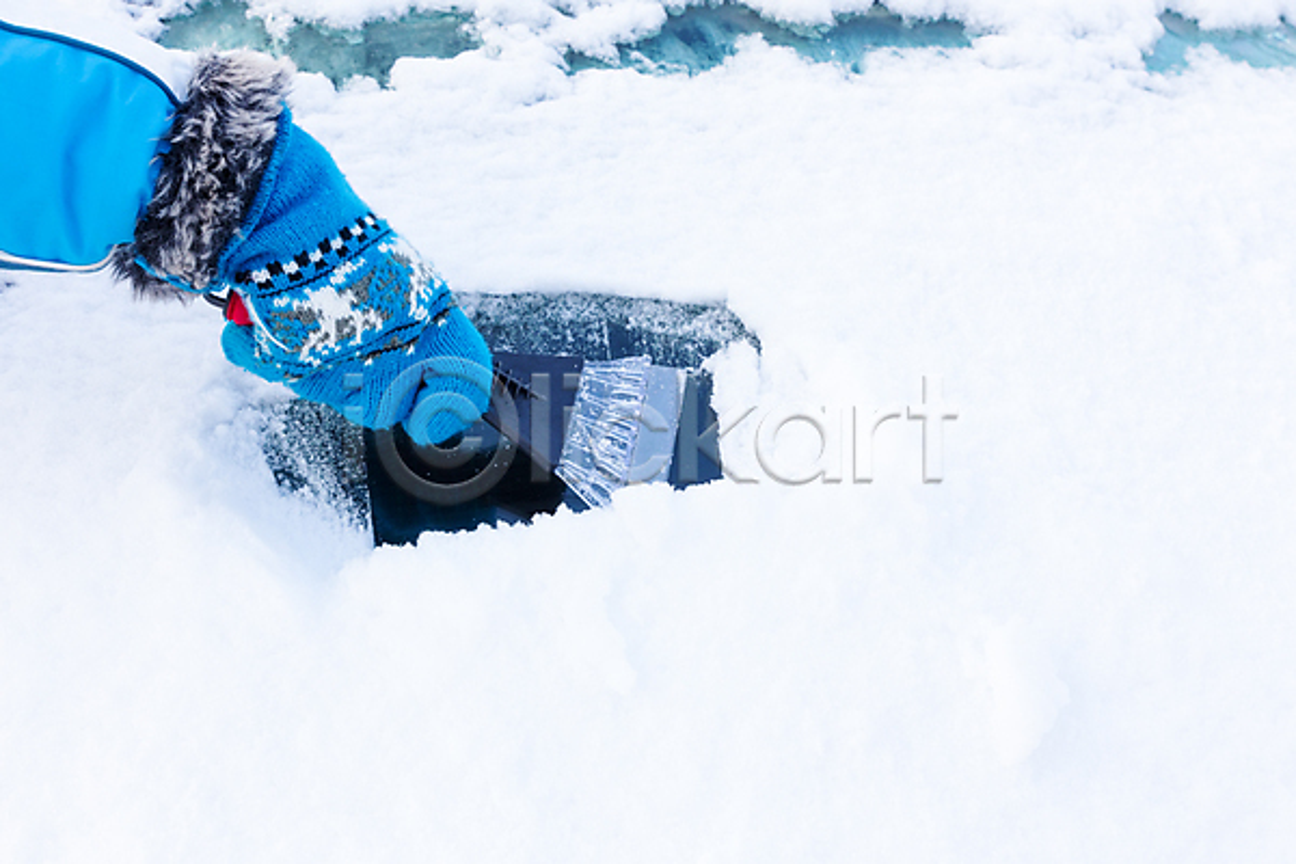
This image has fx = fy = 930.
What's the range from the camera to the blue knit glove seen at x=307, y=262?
About 18.0 inches from the camera.
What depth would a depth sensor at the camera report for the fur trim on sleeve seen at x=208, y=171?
The depth is 16.7 inches.
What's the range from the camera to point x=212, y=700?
Approximately 19.3 inches.
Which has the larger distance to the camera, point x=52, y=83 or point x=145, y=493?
Point x=145, y=493 is the farther one.
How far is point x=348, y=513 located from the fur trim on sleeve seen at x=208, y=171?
My estimate is 9.7 inches.
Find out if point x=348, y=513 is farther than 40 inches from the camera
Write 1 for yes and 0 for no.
0
